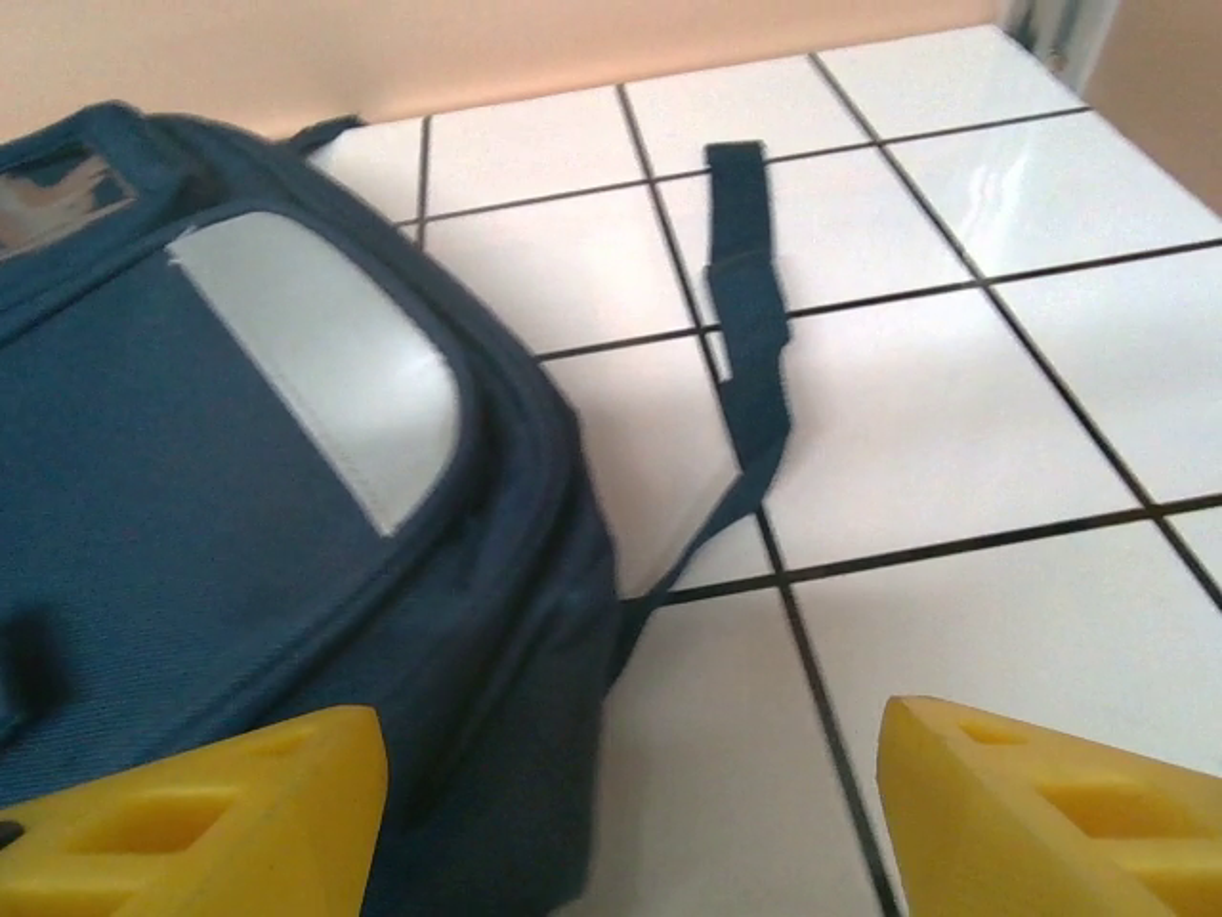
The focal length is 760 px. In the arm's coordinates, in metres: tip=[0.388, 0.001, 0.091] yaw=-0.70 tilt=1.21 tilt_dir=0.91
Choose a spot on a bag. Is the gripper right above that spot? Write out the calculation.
Bag: at (294, 482)
Spot straight below the gripper: (664, 901)
Error right in the image ≈ -0.068 m
Error up in the image ≈ 0.064 m
Image right, in the arm's axes = (cos(yaw), sin(yaw)) = (cos(-0.70), sin(-0.70)) = (0.765, -0.644)
Image up, in the arm's axes = (-sin(yaw), cos(yaw)) = (0.644, 0.765)
Move = error right × image right + error up × image up = -0.068 × (0.765, -0.644) + 0.064 × (0.644, 0.765) = (-0.011, 0.093) m
New position = tip + move = (0.388, 0.001) + (-0.011, 0.093) = (0.377, 0.094) m
Length of the move = √((-0.011)² + 0.093²) = 0.094 m
Lined up (within 0.02 m)? 0.094 ≥ 0.02, so no
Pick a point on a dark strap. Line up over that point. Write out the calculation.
Dark strap: at (739, 276)
Spot straight below the gripper: (664, 901)
Error right in the image ≈ 0.037 m
Error up in the image ≈ 0.198 m
Image right, in the arm's axes = (cos(yaw), sin(yaw)) = (cos(-0.70), sin(-0.70)) = (0.765, -0.644)
Image up, in the arm's axes = (-sin(yaw), cos(yaw)) = (0.644, 0.765)
Move = error right × image right + error up × image up = 0.037 × (0.765, -0.644) + 0.198 × (0.644, 0.765) = (0.156, 0.128) m
New position = tip + move = (0.388, 0.001) + (0.156, 0.128) = (0.544, 0.129) m
Length of the move = √(0.156² + 0.128²) = 0.202 m
Lined up already (within 0.02 m)? 0.202 ≥ 0.02, so no
